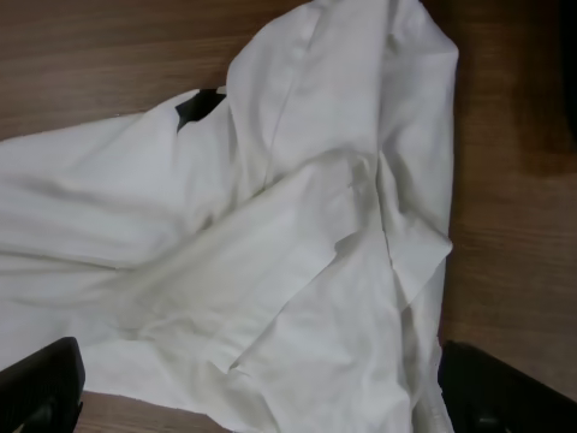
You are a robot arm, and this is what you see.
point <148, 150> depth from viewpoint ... 26.2 cm
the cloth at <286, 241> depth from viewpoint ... 23.3 cm
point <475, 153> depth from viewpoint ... 22.9 cm
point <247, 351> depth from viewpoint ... 25.1 cm
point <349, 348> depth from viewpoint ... 23.6 cm
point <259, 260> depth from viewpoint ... 24.1 cm
